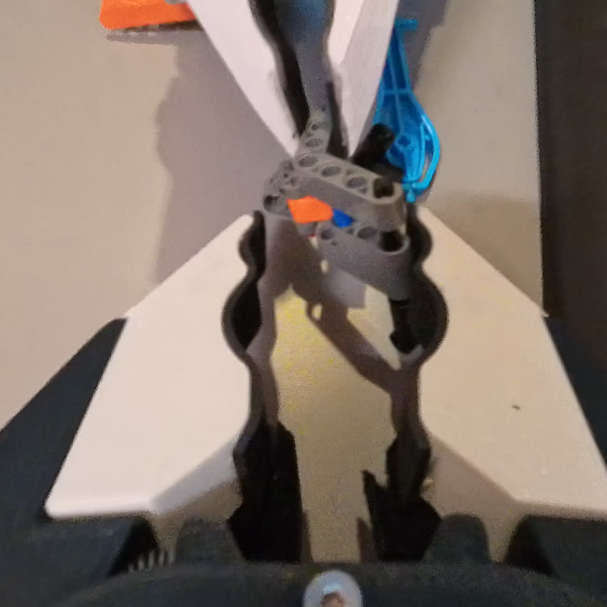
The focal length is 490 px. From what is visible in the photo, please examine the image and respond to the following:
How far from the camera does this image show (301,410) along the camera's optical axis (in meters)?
0.155

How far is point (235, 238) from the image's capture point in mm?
117

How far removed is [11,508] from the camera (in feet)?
0.219

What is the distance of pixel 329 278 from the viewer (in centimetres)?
16.8

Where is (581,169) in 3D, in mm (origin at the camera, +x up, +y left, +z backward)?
(48, -99, -163)

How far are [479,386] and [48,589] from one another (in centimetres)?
6.2

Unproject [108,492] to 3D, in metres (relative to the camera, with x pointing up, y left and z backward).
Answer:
(-0.024, 0.025, -0.068)

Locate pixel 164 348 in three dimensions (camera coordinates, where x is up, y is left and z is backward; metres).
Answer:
(-0.007, 0.024, -0.088)

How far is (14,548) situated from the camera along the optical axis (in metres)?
0.063

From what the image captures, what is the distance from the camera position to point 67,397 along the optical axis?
81 mm

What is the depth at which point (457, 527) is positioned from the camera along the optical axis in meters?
0.060

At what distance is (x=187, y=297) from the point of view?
100 mm

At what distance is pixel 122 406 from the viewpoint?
7.9cm
